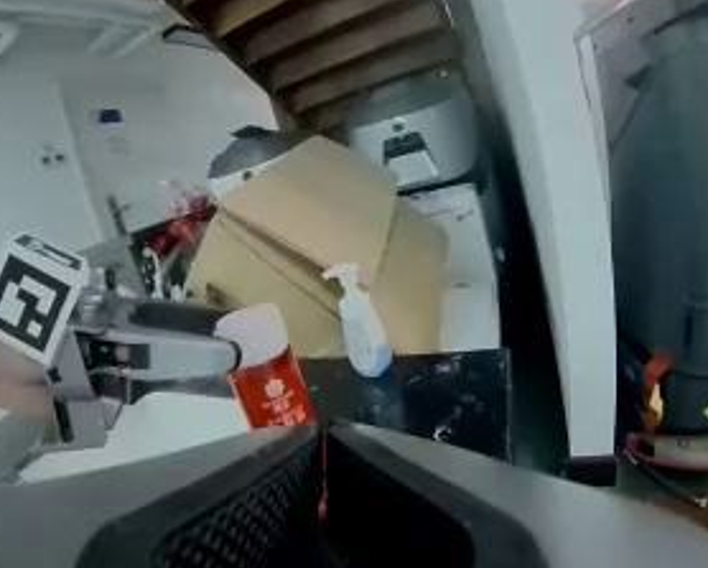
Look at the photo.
The Euclidean distance from the surface at x=19, y=1 to the surface at x=329, y=49 measures 74.3 inches.
Comparing the surface at x=187, y=340 and the surface at x=556, y=436, the smaller distance from the camera belongs to the surface at x=187, y=340.
distance from the surface at x=556, y=3 to the surface at x=556, y=436 is roughly 41.1 inches
